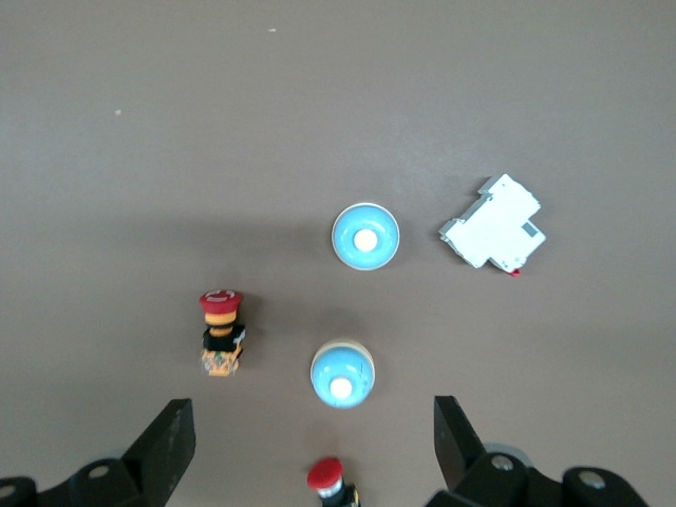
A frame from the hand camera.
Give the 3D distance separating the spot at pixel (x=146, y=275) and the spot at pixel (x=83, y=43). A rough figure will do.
Approx. 227 millimetres
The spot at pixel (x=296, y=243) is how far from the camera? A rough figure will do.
Approx. 400 millimetres
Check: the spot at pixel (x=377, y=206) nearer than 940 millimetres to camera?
Yes
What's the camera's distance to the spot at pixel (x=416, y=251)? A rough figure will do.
Approx. 396 millimetres
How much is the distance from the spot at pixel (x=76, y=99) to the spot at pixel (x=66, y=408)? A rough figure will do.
Approx. 321 millimetres
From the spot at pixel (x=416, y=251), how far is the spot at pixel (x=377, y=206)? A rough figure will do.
Approx. 60 millimetres
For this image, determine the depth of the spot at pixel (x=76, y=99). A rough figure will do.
Approx. 391 millimetres
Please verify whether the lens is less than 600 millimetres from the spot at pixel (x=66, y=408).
Yes
